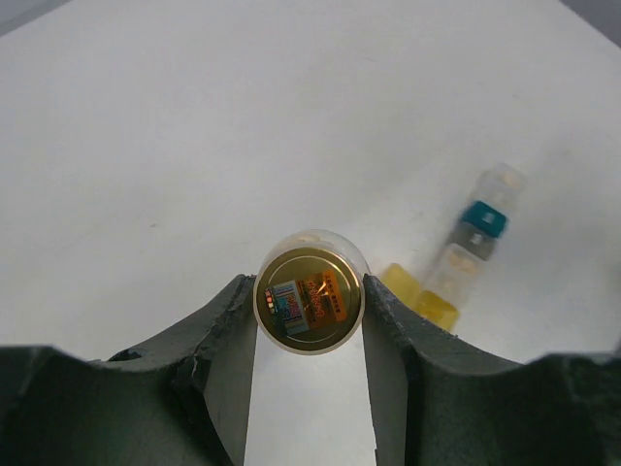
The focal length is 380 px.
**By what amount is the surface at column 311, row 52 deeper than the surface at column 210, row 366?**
around 15.0 inches

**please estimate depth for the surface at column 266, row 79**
around 17.3 inches

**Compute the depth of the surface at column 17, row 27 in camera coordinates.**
around 17.0 inches

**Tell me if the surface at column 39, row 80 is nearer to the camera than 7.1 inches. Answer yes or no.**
no

